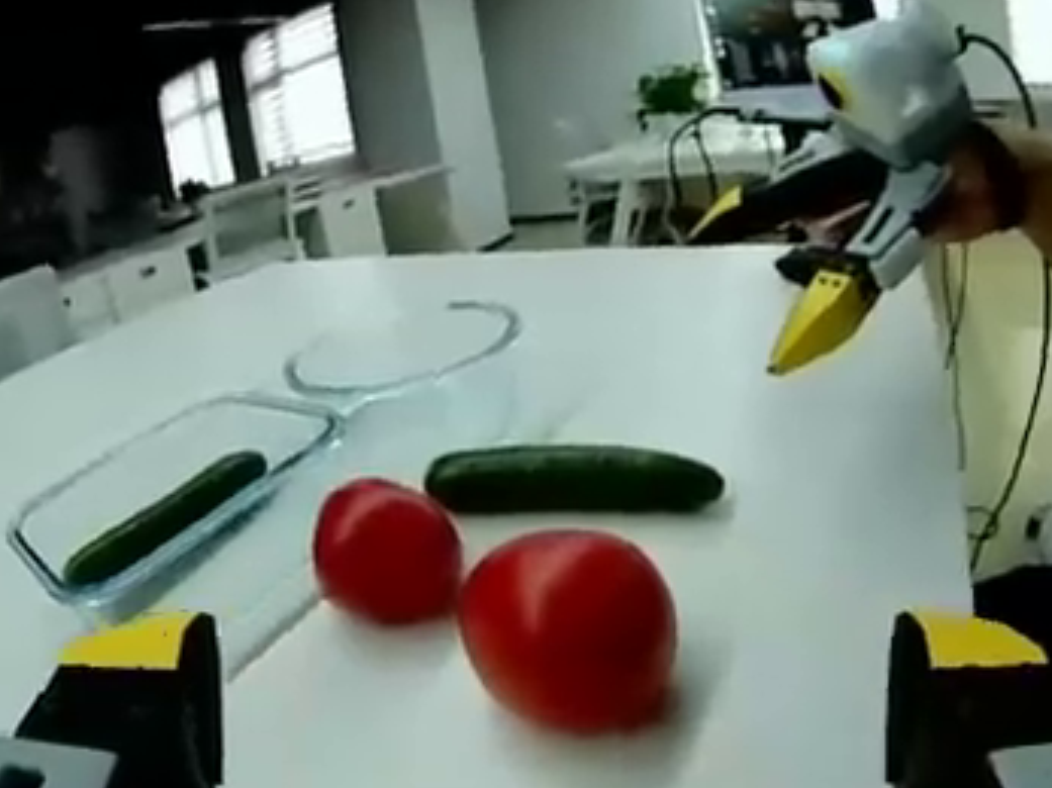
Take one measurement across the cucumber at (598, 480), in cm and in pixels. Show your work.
Real size ~ 15.5 cm
Edge pixels: (425, 480), (723, 480)
Size in the image = 723 - 425 = 298 px
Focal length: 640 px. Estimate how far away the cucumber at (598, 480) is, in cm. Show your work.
Depth = focal length * real size / size in the image = 640 * 15.5 / 298 = 33.3 cm
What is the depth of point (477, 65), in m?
4.418
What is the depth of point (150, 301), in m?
2.248
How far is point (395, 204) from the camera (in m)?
4.212
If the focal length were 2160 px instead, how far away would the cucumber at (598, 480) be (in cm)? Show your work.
Depth = focal length * real size / size in the image = 2160 * 15.5 / 298 = 112.3 cm
